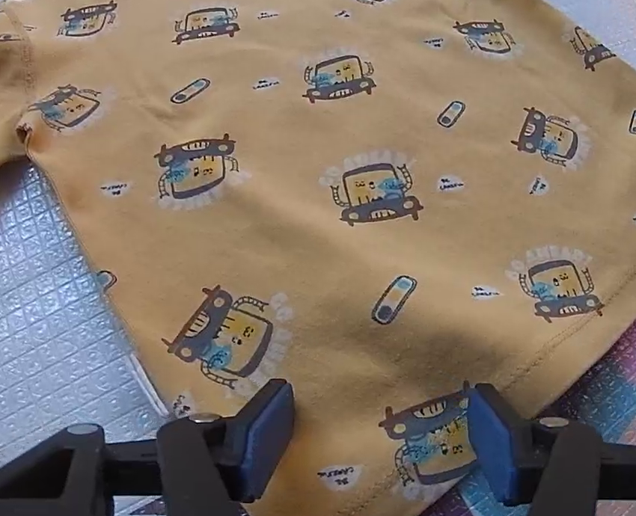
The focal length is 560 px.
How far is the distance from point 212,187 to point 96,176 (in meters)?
0.05

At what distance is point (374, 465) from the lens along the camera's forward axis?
15.5 centimetres

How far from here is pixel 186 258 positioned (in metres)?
0.19

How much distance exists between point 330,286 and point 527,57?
0.17m

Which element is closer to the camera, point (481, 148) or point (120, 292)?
point (120, 292)

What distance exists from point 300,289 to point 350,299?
0.02 metres

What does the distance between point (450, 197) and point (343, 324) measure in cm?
7.0

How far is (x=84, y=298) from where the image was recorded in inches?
7.25

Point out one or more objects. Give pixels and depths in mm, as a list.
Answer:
- yellow long-sleeved shirt [322, 136]: 223 mm

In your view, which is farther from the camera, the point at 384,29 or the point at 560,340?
the point at 384,29

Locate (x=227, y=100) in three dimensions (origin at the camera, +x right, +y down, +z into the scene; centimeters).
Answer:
(-4.0, -6.7, 23.1)

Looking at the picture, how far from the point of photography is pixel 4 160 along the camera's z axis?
0.684ft

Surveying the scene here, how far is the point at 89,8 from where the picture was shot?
0.879ft

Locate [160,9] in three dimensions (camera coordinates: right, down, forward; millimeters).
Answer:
(-86, -131, 268)

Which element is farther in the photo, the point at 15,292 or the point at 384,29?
the point at 384,29

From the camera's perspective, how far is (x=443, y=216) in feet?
0.67

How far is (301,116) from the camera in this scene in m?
0.23

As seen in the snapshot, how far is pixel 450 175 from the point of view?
0.708 feet
